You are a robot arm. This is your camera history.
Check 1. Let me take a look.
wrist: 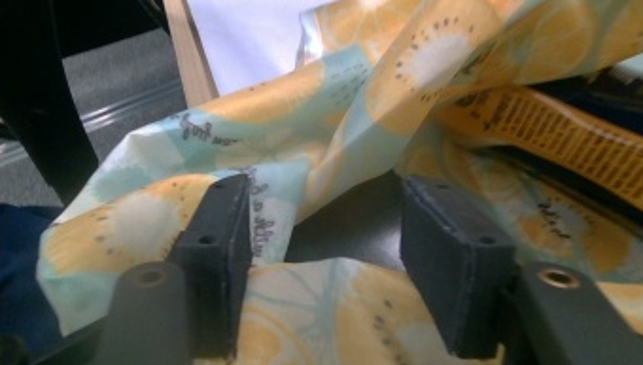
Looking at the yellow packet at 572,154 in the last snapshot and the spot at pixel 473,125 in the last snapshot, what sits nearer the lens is the yellow packet at 572,154 in the last snapshot.
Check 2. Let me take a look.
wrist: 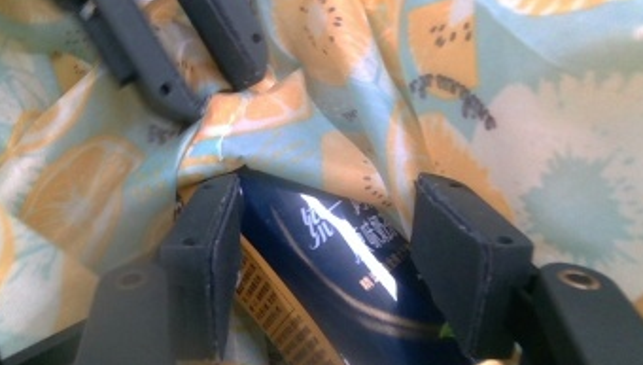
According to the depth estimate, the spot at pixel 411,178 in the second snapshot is 10.0 centimeters from the camera.
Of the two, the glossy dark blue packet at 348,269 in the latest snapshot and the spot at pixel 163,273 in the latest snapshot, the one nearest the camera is the spot at pixel 163,273 in the latest snapshot.
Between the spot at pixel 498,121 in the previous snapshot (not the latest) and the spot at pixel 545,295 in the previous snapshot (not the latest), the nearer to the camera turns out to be the spot at pixel 545,295 in the previous snapshot (not the latest).
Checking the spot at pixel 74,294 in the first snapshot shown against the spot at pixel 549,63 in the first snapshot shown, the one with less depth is the spot at pixel 74,294 in the first snapshot shown.
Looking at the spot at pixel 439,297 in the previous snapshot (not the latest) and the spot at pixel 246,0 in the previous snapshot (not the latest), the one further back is the spot at pixel 246,0 in the previous snapshot (not the latest).
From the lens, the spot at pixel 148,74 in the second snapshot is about 10.5 centimeters away.
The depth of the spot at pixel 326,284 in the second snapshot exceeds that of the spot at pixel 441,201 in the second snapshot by 3.2 centimeters.
